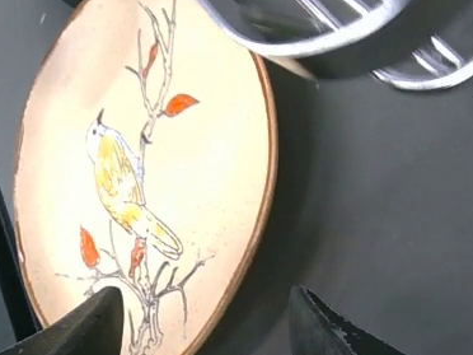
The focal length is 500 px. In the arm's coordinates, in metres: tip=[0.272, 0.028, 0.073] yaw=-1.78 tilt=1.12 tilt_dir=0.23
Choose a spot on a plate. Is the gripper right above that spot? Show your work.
Plate: pixel (145, 174)
Where the gripper would land: (307, 297)
Offset right in the picture ≈ -0.087 m
Offset up in the picture ≈ 0.057 m
Picture right, in the arm's axes = (cos(yaw), sin(yaw)) = (cos(-1.78), sin(-1.78)) = (-0.208, -0.978)
Picture up, in the arm's axes = (-sin(yaw), cos(yaw)) = (0.978, -0.208)
Move = offset right × picture right + offset up × picture up = -0.087 × (-0.208, -0.978) + 0.057 × (0.978, -0.208) = (0.074, 0.073) m
Target = tip + move = (0.272, 0.028) + (0.074, 0.073) = (0.346, 0.101) m
Distance to move = √(0.074² + 0.073²) = 0.104 m
Lined up (within 0.02 m)? 0.104 ≥ 0.02, so no
